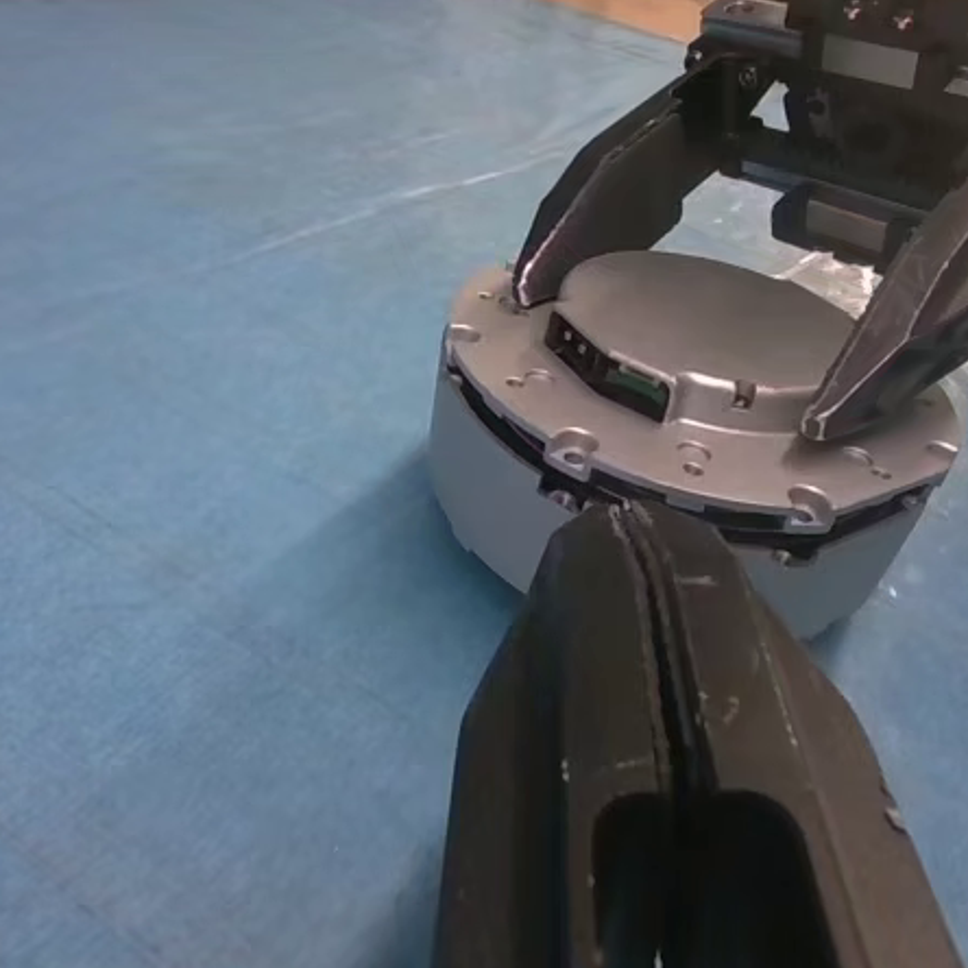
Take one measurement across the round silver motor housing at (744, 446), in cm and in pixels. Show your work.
Actual span: about 8.2 cm
Edges: (436, 394), (939, 480)
Span in the image = sqrt((939 - 436)^2 + (480 - 394)^2) = 510 px
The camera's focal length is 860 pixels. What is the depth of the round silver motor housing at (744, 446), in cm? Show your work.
Distance = focal length * actual span / span in the image = 860 * 8.2 / 510 = 13.8 cm
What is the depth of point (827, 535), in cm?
12.8
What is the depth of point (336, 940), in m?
0.108
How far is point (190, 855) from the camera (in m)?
0.113
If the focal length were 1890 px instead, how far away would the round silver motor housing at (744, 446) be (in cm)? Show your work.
Distance = focal length * actual span / span in the image = 1890 * 8.2 / 510 = 30.4 cm
